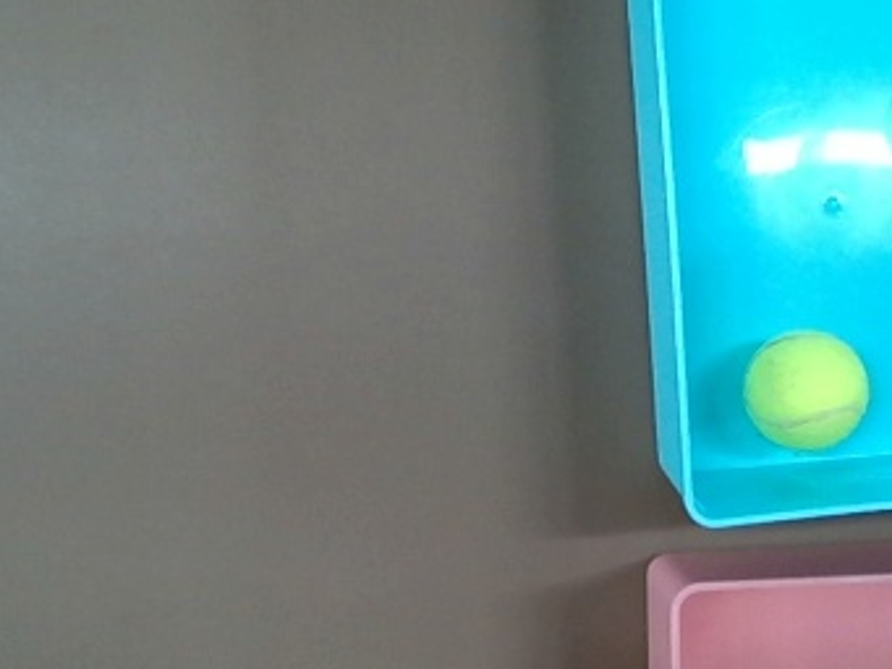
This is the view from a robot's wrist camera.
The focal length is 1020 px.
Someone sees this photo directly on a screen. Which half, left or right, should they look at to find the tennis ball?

Right

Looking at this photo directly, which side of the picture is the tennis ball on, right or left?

Right

